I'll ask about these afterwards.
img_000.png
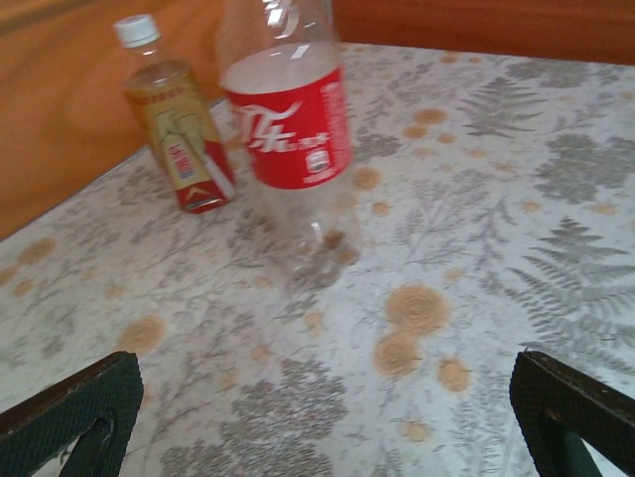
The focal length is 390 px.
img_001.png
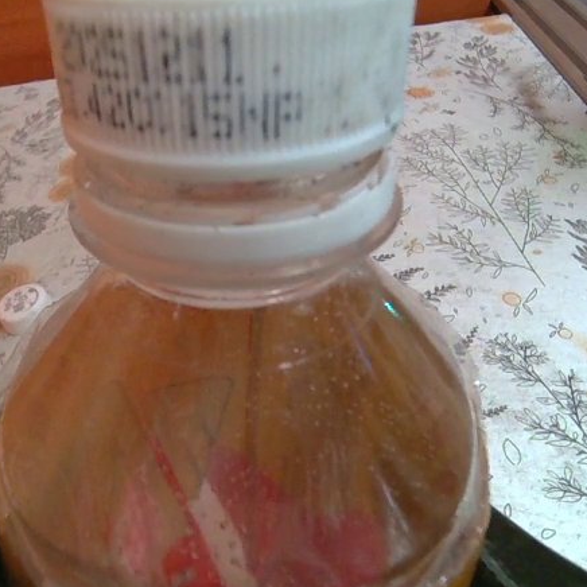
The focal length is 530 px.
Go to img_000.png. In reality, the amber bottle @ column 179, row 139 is 6.2 centimeters wide.
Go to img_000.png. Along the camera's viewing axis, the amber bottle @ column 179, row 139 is 36.0 centimeters out.
